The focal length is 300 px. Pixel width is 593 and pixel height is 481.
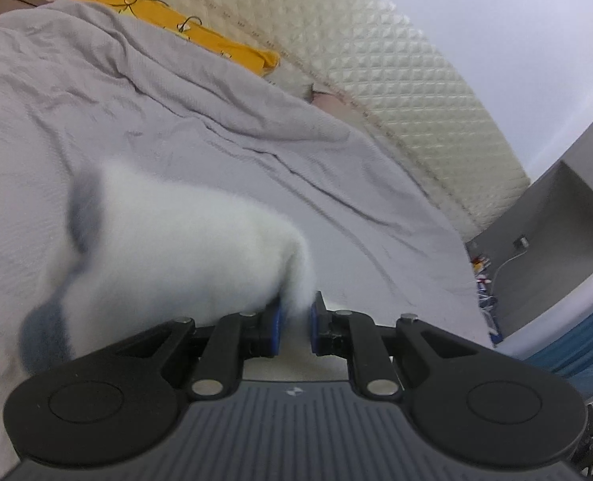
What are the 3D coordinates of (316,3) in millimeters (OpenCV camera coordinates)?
(62, -749, 719)

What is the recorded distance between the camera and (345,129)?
70.7 cm

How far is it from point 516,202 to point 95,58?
165.8cm

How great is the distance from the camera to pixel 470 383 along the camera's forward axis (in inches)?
2.20

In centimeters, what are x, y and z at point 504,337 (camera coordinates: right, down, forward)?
(106.1, 50.7, 119.4)

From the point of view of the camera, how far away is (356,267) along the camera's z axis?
57.8 cm

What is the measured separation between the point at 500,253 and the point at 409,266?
1.00 metres

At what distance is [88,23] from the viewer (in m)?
0.38

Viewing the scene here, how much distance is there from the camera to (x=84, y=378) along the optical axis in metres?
0.05

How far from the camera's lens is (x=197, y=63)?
55.0 centimetres

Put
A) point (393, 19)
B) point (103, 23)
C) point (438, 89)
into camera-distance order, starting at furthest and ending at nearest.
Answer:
point (438, 89) > point (393, 19) > point (103, 23)

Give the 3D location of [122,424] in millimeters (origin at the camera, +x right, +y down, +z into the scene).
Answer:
(-34, 37, 43)

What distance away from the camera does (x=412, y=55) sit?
0.82m

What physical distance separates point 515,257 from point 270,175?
1.50 m

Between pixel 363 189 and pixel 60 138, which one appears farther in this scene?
pixel 363 189

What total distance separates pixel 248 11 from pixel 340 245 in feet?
2.59

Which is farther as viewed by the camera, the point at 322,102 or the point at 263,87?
the point at 322,102

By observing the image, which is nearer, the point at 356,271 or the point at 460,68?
the point at 356,271

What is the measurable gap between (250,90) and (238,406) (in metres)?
0.67

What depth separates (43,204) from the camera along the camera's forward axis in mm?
239

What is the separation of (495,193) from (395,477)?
142.3 centimetres

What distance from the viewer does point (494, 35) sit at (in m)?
0.77

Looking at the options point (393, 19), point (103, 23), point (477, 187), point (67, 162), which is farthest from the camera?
point (477, 187)
